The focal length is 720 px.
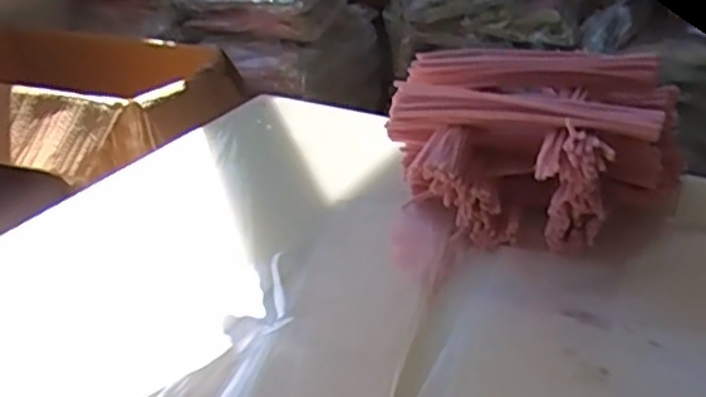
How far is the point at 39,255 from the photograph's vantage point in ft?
2.994

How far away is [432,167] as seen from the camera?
0.785m

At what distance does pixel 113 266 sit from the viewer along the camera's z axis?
3.385 ft

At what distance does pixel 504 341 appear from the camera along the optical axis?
643mm

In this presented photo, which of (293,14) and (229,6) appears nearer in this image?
(293,14)

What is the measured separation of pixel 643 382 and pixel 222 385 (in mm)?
356

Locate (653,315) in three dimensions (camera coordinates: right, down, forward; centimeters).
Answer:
(28.8, 11.2, 68.5)

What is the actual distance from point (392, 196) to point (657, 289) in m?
0.360

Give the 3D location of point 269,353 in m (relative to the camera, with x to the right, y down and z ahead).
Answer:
(-0.075, 0.139, 0.640)

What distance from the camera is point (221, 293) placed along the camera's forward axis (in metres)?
1.206

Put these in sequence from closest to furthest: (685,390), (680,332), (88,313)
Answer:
(685,390)
(680,332)
(88,313)

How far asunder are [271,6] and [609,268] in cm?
122.8

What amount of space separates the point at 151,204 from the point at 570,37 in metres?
1.234

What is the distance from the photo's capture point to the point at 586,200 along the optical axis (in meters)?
0.757

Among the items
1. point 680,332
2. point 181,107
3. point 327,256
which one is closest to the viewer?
point 680,332

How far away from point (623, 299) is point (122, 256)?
688 mm

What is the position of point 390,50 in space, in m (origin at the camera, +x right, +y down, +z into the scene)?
(0.109, -0.433, 2.101)

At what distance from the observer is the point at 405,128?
35.06 inches

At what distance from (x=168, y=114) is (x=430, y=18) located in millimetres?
820

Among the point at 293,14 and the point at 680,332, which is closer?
the point at 680,332

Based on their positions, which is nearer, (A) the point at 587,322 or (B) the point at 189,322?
(A) the point at 587,322

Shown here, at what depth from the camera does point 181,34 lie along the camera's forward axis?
200.2 centimetres

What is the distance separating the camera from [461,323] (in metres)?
0.672
